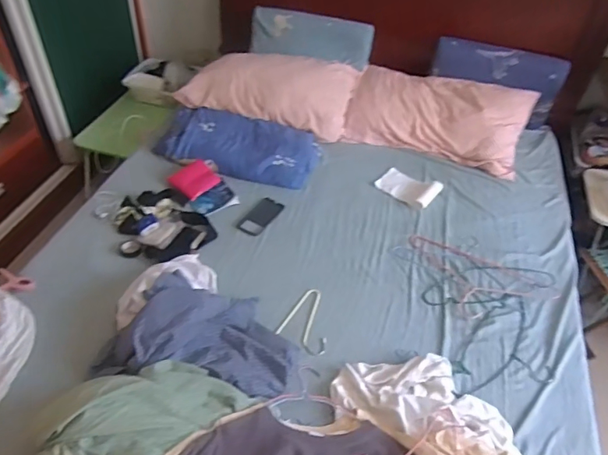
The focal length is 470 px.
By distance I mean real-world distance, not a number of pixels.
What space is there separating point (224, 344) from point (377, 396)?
36.3 centimetres

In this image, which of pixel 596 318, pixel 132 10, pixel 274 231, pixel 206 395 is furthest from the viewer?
pixel 132 10

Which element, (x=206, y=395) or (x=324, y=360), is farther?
(x=324, y=360)

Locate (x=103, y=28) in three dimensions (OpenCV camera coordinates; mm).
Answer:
(-882, -875, 2079)

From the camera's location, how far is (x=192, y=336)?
1.083 metres

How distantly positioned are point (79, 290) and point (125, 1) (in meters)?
1.699

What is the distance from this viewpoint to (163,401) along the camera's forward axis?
0.916 m

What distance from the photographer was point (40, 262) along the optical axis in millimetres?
1295

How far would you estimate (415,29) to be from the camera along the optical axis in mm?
2231

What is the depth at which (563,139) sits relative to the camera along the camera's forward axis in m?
2.051

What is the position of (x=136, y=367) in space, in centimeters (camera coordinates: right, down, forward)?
(-36.2, 30.1, 102.0)

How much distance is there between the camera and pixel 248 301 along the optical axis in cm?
122.0

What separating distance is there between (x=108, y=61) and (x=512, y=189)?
177.0 centimetres

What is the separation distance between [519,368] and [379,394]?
38.7 cm

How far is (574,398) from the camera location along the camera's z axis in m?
1.134

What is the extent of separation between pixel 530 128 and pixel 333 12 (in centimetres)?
104.4

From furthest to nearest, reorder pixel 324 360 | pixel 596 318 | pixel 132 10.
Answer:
pixel 132 10
pixel 596 318
pixel 324 360

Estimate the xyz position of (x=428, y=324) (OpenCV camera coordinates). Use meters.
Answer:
(0.328, 0.256, 1.250)

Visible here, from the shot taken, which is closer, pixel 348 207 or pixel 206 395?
pixel 206 395

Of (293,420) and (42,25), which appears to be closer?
(293,420)

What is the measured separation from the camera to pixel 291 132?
5.615ft

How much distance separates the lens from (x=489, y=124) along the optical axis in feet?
5.752

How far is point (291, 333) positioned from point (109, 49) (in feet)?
5.384
